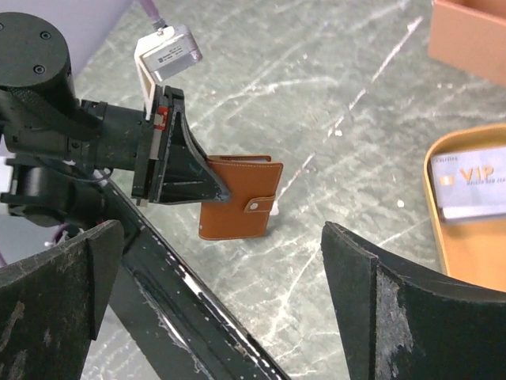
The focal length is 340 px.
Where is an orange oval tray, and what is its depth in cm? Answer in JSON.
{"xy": [501, 249], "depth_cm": 32.0}
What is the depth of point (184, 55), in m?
0.257
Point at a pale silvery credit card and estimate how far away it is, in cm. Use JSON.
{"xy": [495, 181], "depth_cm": 31.4}
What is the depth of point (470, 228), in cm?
33.4
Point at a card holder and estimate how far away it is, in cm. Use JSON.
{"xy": [241, 208], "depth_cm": 38.2}
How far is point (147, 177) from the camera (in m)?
0.310
